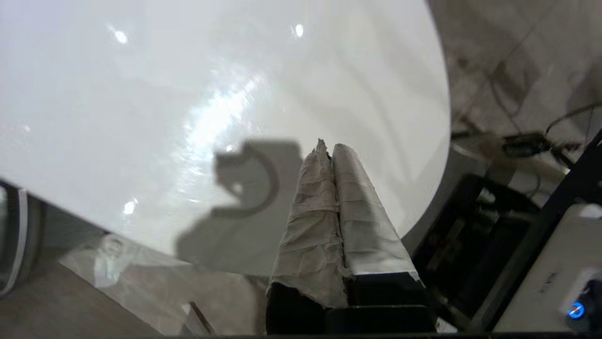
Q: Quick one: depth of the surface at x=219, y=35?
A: 0.246 meters.
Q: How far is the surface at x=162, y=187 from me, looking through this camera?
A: 0.250 meters.
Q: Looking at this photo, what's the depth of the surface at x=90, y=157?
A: 0.238 meters.
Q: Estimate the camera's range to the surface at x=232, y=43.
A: 0.248 meters.
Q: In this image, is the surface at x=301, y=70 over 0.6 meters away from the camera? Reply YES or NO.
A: NO.
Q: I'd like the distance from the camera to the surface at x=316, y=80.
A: 0.267 meters.
